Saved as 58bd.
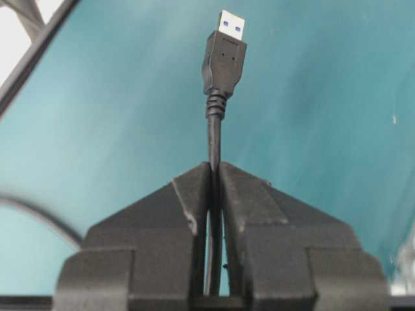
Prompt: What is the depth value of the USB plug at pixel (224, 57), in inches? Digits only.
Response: 5.8

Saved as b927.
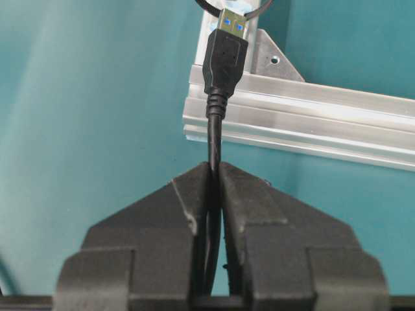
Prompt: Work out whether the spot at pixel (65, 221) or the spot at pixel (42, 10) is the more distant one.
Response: spot at pixel (42, 10)

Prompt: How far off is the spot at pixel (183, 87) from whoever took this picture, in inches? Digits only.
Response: 9.9

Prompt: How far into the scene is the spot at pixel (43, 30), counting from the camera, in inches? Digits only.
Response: 10.2

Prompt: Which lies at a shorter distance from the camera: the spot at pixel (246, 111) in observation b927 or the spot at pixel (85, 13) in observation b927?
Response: spot at pixel (246, 111) in observation b927

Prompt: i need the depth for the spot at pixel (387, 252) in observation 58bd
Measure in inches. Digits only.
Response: 8.5

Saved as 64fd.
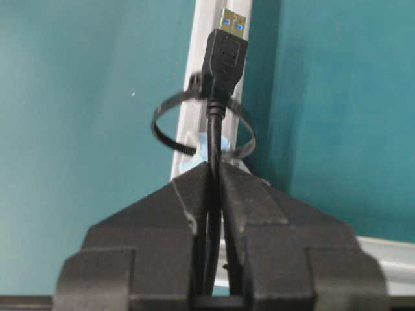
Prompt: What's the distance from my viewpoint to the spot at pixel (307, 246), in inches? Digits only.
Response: 3.3

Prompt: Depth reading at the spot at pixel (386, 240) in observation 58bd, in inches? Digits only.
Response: 8.6

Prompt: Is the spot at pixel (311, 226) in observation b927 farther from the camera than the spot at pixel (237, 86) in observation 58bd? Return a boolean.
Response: False

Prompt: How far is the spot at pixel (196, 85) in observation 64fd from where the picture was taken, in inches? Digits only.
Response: 5.2

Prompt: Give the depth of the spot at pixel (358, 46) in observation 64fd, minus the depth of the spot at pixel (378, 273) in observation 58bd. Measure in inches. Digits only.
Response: 7.1

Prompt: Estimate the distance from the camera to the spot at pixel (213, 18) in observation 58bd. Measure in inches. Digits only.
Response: 10.0

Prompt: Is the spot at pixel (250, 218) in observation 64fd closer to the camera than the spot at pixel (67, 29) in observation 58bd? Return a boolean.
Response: True

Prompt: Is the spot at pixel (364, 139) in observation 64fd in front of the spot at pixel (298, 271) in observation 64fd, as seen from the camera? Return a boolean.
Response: False

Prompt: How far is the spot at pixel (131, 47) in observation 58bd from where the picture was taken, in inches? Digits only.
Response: 9.9

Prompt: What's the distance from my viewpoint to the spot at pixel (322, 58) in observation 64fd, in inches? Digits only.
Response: 10.0

